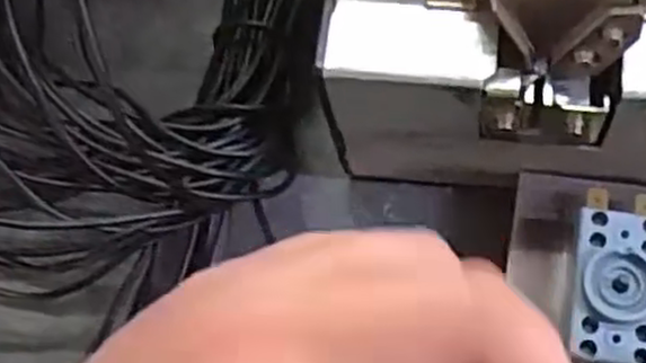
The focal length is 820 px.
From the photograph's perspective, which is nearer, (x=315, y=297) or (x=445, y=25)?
(x=315, y=297)

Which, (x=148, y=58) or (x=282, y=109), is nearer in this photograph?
(x=282, y=109)

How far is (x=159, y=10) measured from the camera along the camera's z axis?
0.357 metres

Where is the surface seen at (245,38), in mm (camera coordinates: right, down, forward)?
(-27, -51, 299)

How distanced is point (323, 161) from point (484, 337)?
17.1cm

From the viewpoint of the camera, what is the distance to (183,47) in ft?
1.161

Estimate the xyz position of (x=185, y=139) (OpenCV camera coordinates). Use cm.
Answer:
(-4.5, -1.4, 28.0)

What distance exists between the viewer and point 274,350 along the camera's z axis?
0.147m

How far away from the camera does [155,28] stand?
35.3 cm

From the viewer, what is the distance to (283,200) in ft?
1.001

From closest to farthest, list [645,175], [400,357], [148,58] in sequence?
1. [400,357]
2. [645,175]
3. [148,58]

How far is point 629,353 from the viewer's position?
0.229 m

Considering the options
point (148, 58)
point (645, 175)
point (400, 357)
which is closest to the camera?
point (400, 357)

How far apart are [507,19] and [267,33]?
10.6 centimetres

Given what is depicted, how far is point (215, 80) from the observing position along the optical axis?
296 mm

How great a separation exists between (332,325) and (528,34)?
0.382ft

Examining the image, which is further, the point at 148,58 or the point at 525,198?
the point at 148,58

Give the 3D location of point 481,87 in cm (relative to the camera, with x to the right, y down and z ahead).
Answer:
(4.5, -2.7, 22.7)

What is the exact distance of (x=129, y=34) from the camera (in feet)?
1.140

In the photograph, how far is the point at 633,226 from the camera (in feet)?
0.795

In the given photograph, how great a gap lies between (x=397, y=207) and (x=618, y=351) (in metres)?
0.100

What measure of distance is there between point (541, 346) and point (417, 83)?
10.1 centimetres

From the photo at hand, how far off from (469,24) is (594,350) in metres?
0.102
